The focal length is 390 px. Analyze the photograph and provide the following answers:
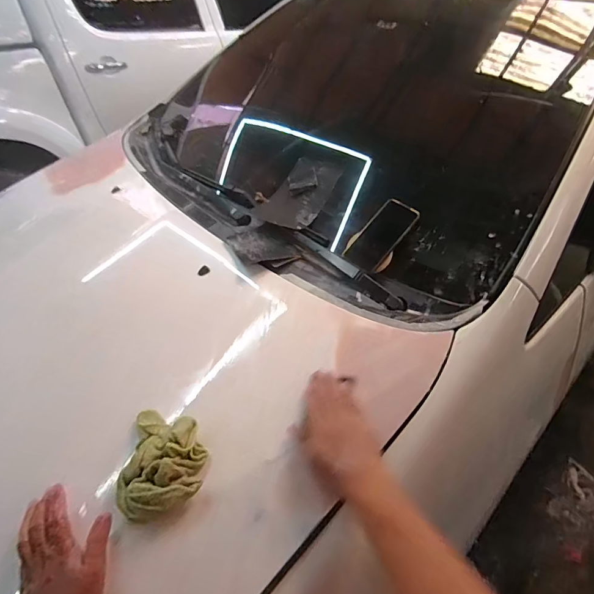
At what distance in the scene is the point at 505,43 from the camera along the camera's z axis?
1956 millimetres

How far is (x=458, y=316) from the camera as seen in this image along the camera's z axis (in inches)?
26.37

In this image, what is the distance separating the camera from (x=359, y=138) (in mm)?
2472

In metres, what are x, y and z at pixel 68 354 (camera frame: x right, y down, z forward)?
(-0.430, 0.103, 0.800)

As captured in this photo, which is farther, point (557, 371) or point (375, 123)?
point (375, 123)

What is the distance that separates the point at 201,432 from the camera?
620mm

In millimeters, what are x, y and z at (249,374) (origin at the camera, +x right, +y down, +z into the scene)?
(-75, 125, 675)

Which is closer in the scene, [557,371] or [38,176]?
[557,371]

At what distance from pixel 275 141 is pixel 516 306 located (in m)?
0.740

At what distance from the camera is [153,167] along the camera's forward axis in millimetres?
1282

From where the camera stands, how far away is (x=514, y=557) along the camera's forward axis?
1.428 meters

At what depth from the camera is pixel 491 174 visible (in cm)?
76.9

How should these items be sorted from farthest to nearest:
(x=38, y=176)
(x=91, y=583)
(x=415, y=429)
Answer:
(x=38, y=176) > (x=415, y=429) > (x=91, y=583)

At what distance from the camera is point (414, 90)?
2242 mm

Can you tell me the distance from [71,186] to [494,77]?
7.408 ft

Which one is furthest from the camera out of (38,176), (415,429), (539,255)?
(38,176)

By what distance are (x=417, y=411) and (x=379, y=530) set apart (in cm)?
19.1

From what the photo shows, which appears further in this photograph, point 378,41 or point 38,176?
point 378,41

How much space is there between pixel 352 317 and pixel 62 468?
1.883 ft

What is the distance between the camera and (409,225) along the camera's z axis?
0.759 m

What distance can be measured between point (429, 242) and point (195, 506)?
23.50 inches

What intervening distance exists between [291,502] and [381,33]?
2546 mm

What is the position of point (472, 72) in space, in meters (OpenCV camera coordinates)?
(1.045, -1.334, 2.098)
